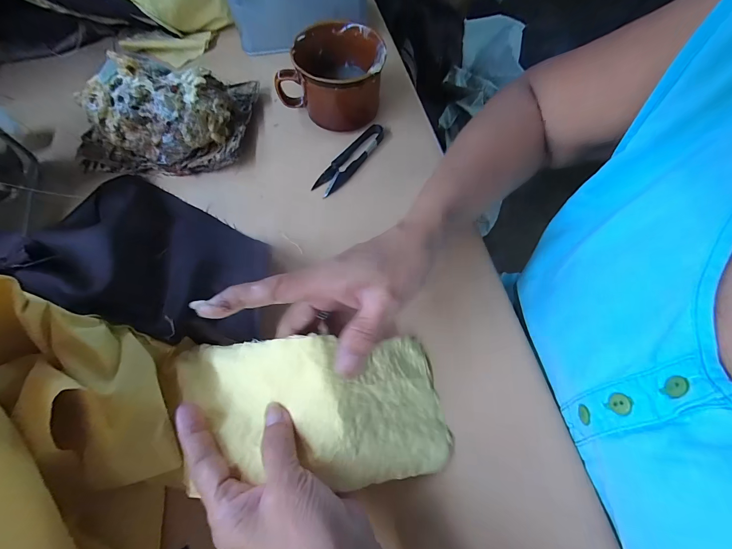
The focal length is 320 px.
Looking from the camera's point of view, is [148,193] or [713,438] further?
[148,193]

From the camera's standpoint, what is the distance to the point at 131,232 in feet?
0.83

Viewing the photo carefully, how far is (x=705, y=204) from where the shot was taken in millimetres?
168

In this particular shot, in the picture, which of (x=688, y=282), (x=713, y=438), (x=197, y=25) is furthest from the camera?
(x=197, y=25)

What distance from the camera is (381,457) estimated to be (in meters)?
0.19

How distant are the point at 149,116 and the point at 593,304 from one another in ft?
1.26

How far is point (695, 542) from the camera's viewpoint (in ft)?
0.48

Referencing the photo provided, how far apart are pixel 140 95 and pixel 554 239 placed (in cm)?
37.7

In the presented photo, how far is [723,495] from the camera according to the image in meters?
0.14

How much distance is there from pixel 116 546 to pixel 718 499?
0.31 m

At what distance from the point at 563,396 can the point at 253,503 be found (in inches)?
8.17

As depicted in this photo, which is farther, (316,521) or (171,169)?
(171,169)

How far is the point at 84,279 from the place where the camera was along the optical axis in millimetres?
218

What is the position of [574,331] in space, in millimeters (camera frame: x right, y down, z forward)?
(138, 38, 209)

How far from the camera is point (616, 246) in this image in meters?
0.20

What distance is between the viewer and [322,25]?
29.9 centimetres

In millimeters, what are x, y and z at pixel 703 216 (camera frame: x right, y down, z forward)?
(179, -31, 168)

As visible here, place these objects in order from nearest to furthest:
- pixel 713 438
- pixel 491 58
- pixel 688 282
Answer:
pixel 713 438 → pixel 688 282 → pixel 491 58

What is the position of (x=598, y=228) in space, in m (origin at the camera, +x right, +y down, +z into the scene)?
(0.162, -0.032, 0.221)

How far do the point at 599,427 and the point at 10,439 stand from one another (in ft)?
1.05

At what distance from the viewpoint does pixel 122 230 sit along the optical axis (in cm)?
25.2

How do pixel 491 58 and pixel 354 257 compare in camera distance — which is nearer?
pixel 354 257

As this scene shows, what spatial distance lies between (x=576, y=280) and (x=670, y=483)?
0.399ft
